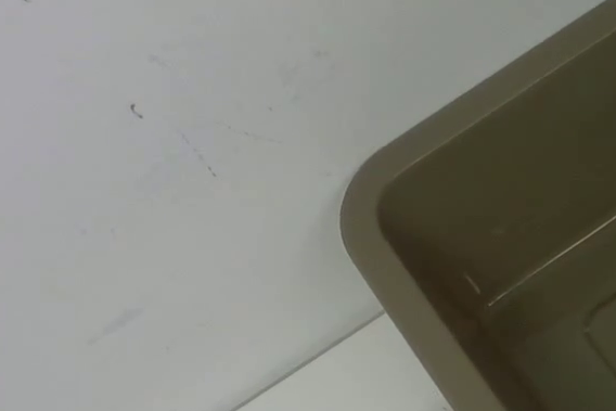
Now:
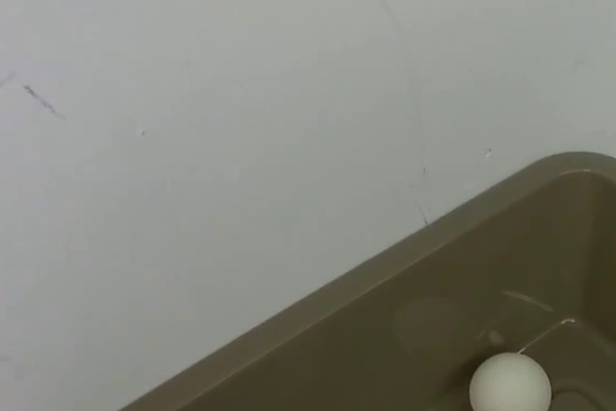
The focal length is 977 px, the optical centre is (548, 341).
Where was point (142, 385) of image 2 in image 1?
[442, 96]
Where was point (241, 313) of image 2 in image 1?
[538, 20]
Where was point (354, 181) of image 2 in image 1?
out of view
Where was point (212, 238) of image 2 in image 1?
out of view
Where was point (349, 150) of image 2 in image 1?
out of view
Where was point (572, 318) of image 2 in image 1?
out of view
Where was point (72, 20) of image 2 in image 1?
out of view
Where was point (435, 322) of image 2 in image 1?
out of view
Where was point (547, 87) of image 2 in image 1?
out of view
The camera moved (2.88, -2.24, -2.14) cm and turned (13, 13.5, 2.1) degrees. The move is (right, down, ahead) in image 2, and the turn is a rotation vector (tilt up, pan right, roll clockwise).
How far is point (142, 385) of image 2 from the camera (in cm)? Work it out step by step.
Same point in image 1: (442, 96)
Lens distortion: small
With the camera's turn undone = (442, 96) rotated by (-13, -13.5, -2.1) degrees = (199, 325)
Disparity in y = 325 − 385 = -60 px
Pixels from centre = 325 − 341 = -16 px
Depth = (focal length × move down − pixels from centre × move ahead) / disparity = (977 × (-2.24) − (-16) × (-2.14)) / (-60) = (-2188.48 − 34.24) / (-60) = -2222.72 / (-60) = 37.0 cm
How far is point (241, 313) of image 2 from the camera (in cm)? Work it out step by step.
Same point in image 1: (538, 20)
Lens distortion: small
With the camera's turn undone = (538, 20) rotated by (-13, -13.5, -2.1) degrees = (300, 252)
Disparity in y = 252 − 313 = -61 px
Pixels from centre = 252 − 341 = -89 px
Depth = (focal length × move down − pixels from centre × move ahead) / disparity = (977 × (-2.24) − (-89) × (-2.14)) / (-61) = (-2188.48 − 190.46) / (-61) = -2378.94 / (-61) = 39.0 cm
